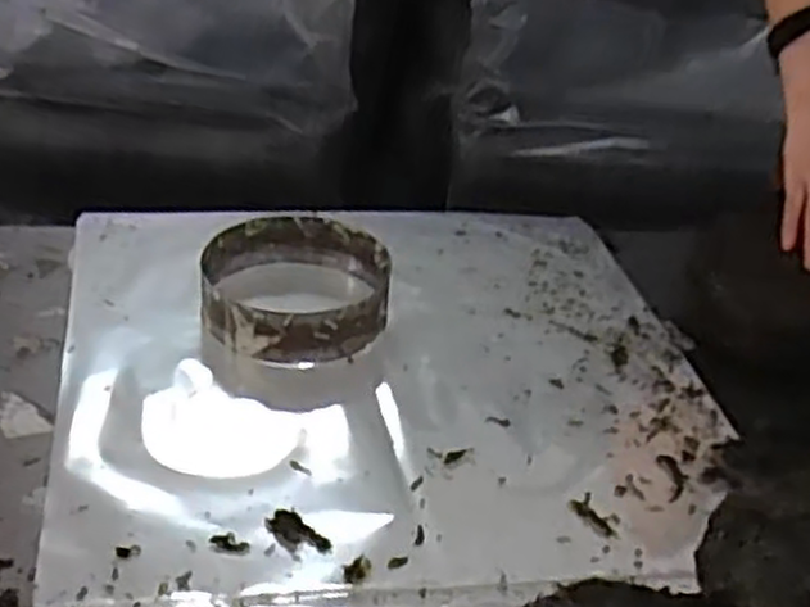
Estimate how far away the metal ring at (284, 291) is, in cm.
93.9
